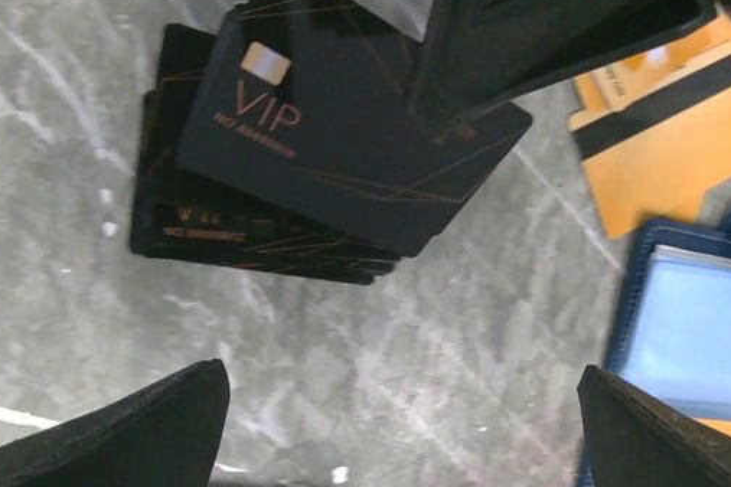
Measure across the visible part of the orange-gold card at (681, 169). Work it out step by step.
Physical size ≈ 5.5 cm
Edge pixels: (654, 91), (697, 213)
Size in pixels = √((697 - 654)² + (213 - 91)²) = 129 px
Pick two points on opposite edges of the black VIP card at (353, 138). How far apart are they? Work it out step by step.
Physical size ≈ 8.5 cm
Edge pixels: (215, 50), (460, 207)
Size in pixels = √((460 - 215)² + (207 - 50)²) = 291 px
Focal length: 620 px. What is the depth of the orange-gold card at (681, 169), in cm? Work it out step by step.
Depth = focal length · physical size / size in pixels = 620 · 5.5 / 129 = 26.4 cm
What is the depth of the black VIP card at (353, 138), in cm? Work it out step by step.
Depth = focal length · physical size / size in pixels = 620 · 8.5 / 291 = 18.1 cm
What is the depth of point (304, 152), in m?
0.19
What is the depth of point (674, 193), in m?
0.26
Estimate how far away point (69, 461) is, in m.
0.09
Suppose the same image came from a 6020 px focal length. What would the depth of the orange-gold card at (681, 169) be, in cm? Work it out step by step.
Depth = focal length · physical size / size in pixels = 6020 · 5.5 / 129 = 256.7 cm
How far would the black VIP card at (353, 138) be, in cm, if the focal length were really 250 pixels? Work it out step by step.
Depth = focal length · physical size / size in pixels = 250 · 8.5 / 291 = 7.3 cm
